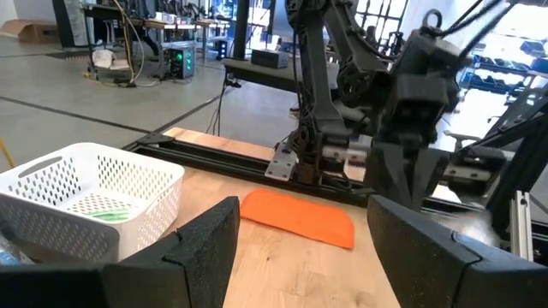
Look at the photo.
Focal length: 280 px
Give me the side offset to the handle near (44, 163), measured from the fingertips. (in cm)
left: 33.8 centimeters
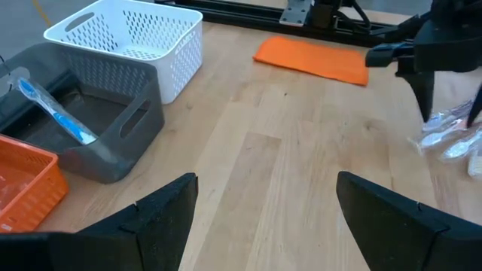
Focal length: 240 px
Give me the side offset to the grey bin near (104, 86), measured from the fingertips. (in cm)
left: 22.3 centimeters
